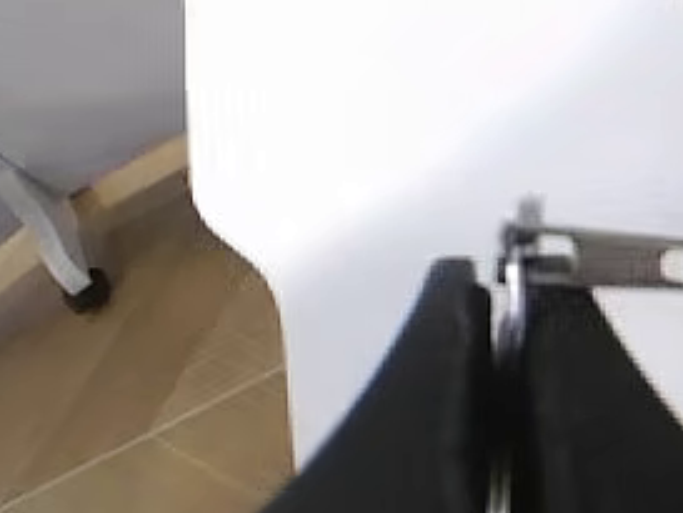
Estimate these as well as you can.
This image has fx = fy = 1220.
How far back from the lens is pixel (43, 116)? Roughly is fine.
Around 1.4 m.
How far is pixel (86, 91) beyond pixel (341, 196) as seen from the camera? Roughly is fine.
Pixel (86, 91) sits 1.1 m further back.
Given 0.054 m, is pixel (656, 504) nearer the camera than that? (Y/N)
N
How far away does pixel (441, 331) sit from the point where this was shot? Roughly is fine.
It's roughly 0.1 m from the lens.
